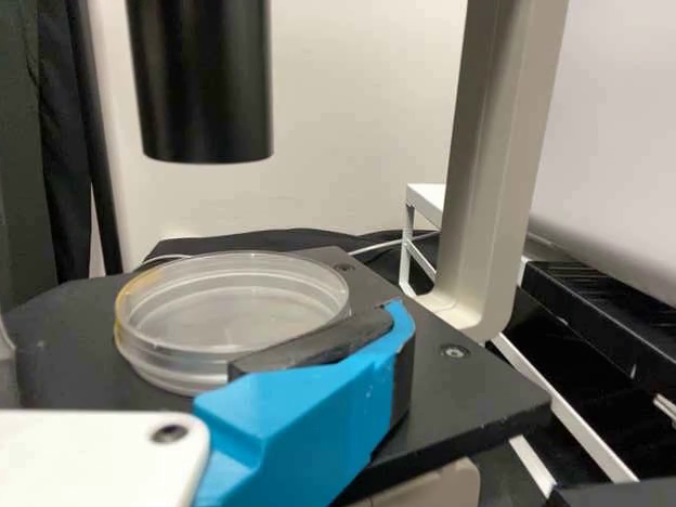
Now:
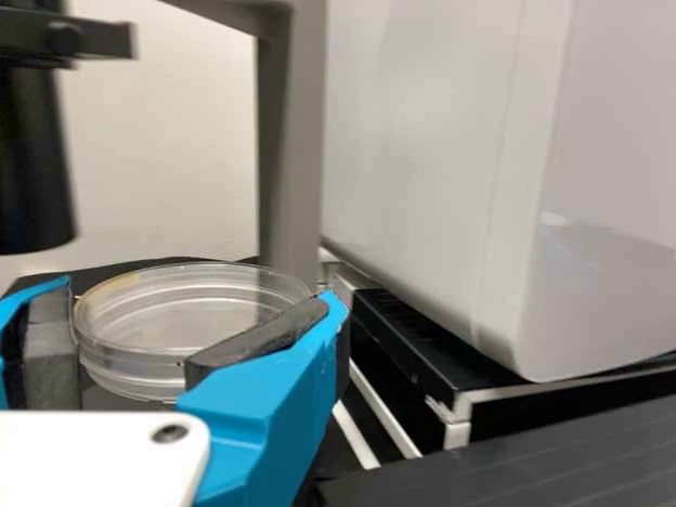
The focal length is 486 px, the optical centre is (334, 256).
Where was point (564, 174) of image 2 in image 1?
out of view
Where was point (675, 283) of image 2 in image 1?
out of view
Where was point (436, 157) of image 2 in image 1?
out of view
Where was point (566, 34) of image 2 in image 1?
out of view
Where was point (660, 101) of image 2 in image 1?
out of view
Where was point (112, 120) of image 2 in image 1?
hidden
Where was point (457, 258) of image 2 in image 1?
out of view
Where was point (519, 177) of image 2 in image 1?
out of view
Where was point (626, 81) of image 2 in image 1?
out of view
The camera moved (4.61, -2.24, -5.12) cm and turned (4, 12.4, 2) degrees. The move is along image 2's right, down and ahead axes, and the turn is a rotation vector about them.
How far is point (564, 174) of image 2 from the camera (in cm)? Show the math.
In image 1: out of view, so can't triangulate
Depth by eye ≈ 26.2 cm
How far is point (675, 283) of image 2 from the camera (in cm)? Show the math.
In image 1: out of view, so can't triangulate
Depth by eye ≈ 33.3 cm
